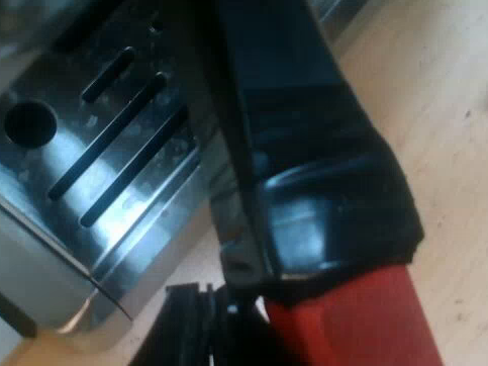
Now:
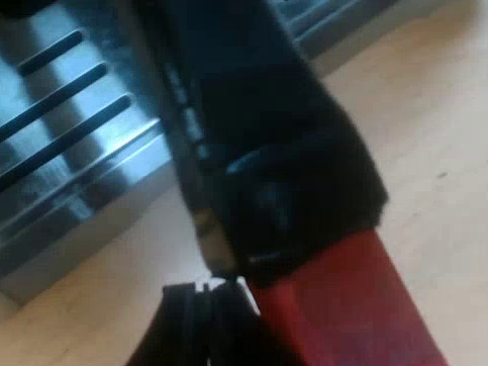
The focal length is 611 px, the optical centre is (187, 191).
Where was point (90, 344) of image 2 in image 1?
hidden
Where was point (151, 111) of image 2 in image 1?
hidden
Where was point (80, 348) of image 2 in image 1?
hidden
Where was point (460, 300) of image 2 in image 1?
out of view
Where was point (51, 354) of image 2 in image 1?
hidden
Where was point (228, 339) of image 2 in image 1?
on the gripper
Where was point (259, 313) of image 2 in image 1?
on the gripper
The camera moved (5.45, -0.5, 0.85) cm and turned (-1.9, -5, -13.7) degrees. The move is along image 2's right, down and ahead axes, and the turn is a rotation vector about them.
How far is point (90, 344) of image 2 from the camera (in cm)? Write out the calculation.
Match in image 1: hidden, so can't triangulate
Estimated depth ~ 27.0 cm
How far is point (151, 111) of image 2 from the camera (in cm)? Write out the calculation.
Match in image 1: hidden, so can't triangulate
Estimated depth ~ 23.6 cm
